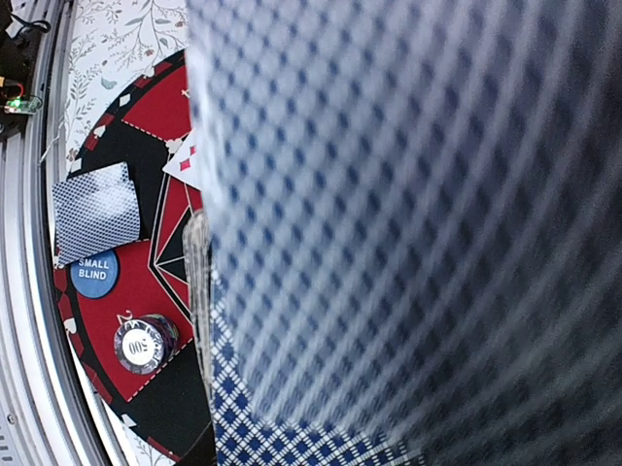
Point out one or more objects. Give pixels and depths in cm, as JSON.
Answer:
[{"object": "round mat", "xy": [136, 126], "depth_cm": 28.0}]

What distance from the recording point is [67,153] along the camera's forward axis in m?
0.26

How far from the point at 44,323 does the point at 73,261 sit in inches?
2.67

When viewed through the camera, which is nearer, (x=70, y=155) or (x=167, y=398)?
(x=167, y=398)

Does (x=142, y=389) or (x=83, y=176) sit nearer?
(x=142, y=389)

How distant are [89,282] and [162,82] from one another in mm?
210

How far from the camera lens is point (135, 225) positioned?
24.8cm

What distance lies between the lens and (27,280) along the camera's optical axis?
22.7 cm

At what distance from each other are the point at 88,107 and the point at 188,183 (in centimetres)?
16.0

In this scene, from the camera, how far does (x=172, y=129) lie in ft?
0.93

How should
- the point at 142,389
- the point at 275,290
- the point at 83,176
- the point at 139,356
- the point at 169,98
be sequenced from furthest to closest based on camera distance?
the point at 169,98
the point at 83,176
the point at 142,389
the point at 139,356
the point at 275,290

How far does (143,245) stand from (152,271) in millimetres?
24

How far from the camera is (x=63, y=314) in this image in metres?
0.23

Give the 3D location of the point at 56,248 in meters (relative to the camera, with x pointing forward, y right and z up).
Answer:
(0.236, -0.230, -0.015)

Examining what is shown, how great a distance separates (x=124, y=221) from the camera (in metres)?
0.25

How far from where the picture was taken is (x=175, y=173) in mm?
271

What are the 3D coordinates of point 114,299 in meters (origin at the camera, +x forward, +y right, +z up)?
(0.236, -0.164, -0.056)

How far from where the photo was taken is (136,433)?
0.21 m
